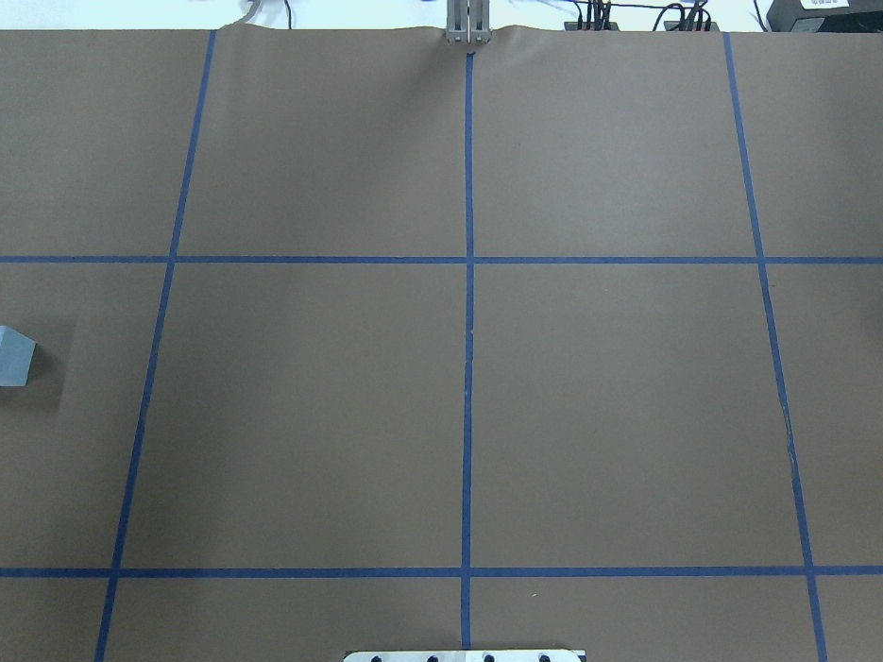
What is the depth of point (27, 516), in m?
0.770
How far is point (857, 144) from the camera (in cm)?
98.0
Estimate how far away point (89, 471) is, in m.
0.793
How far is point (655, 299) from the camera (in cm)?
88.5
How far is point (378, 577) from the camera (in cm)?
75.7
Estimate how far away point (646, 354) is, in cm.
85.4
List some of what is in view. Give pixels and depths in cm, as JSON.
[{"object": "black background cables", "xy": [599, 11], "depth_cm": 113.1}]
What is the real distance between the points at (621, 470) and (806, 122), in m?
0.607
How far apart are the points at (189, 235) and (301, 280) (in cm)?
17.1
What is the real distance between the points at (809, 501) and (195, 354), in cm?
78.4
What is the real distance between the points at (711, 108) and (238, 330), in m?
0.755
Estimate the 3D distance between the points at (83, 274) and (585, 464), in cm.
70.8
